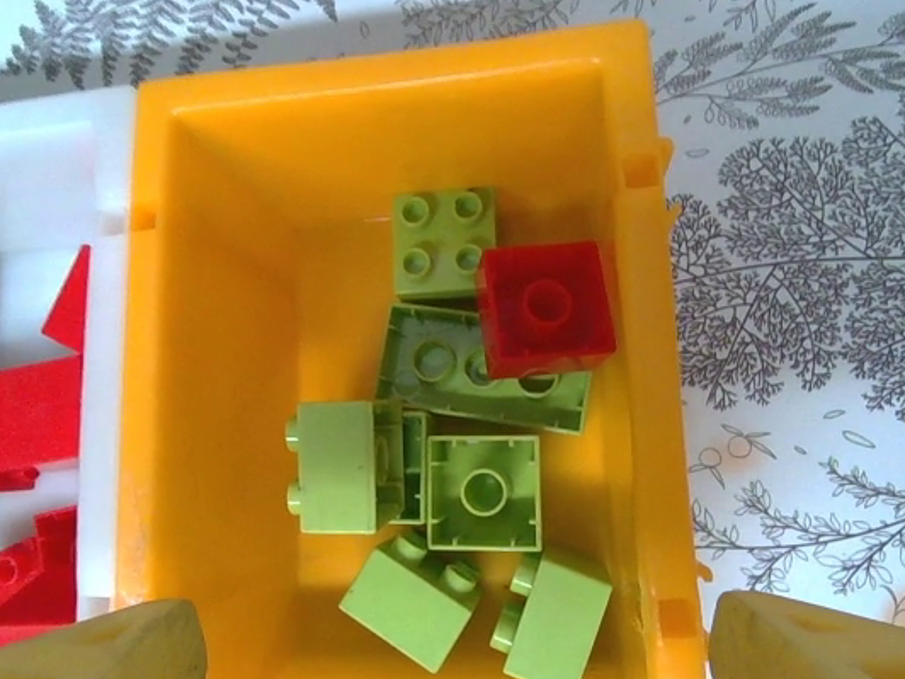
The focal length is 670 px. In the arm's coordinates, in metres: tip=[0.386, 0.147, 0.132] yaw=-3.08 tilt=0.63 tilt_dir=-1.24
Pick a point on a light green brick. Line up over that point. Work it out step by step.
Light green brick: at (415, 599)
Where the gripper would land: (515, 560)
Gap right in the picture ~ -0.026 m
Gap up in the picture ~ -0.009 m
Picture right, in the arm's axes = (cos(yaw), sin(yaw)) = (cos(-3.08), sin(-3.08)) = (-0.998, -0.062)
Picture up, in the arm's axes = (-sin(yaw), cos(yaw)) = (0.062, -0.998)
Move = gap right * picture right + gap up * picture up = -0.026 * (-0.998, -0.062) + (-0.009) * (0.062, -0.998) = (0.025, 0.011) m
Target = tip + move = (0.386, 0.147) + (0.025, 0.011) = (0.411, 0.158) m
Distance to move = sqrt(0.025**2 + 0.011**2) = 0.027 m
Lined up before moving (within 0.02 m)? 0.027 >= 0.02, so no
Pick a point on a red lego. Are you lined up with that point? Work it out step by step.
Red lego: at (543, 305)
Where the gripper would land: (515, 560)
Gap right in the picture ~ 0.010 m
Gap up in the picture ~ 0.067 m
Picture right, in the arm's axes = (cos(yaw), sin(yaw)) = (cos(-3.08), sin(-3.08)) = (-0.998, -0.062)
Picture up, in the arm's axes = (-sin(yaw), cos(yaw)) = (0.062, -0.998)
Move = gap right * picture right + gap up * picture up = 0.010 * (-0.998, -0.062) + 0.067 * (0.062, -0.998) = (-0.006, -0.067) m
Target = tip + move = (0.386, 0.147) + (-0.006, -0.067) = (0.380, 0.080) m
Distance to move = sqrt((-0.006)**2 + (-0.067)**2) = 0.067 m
Lined up (within 0.02 m)? 0.067 >= 0.02, so no
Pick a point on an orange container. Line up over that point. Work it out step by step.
Orange container: at (271, 169)
Where the gripper would land: (515, 560)
Gap right in the picture ~ -0.060 m
Gap up in the picture ~ 0.105 m
Picture right, in the arm's axes = (cos(yaw), sin(yaw)) = (cos(-3.08), sin(-3.08)) = (-0.998, -0.062)
Picture up, in the arm's axes = (-sin(yaw), cos(yaw)) = (0.062, -0.998)
Move = gap right * picture right + gap up * picture up = -0.060 * (-0.998, -0.062) + 0.105 * (0.062, -0.998) = (0.066, -0.101) m
Target = tip + move = (0.386, 0.147) + (0.066, -0.101) = (0.452, 0.046) m
Distance to move = sqrt(0.066**2 + (-0.101)**2) = 0.121 m
Lined up before moving (within 0.02 m)? 0.121 >= 0.02, so no
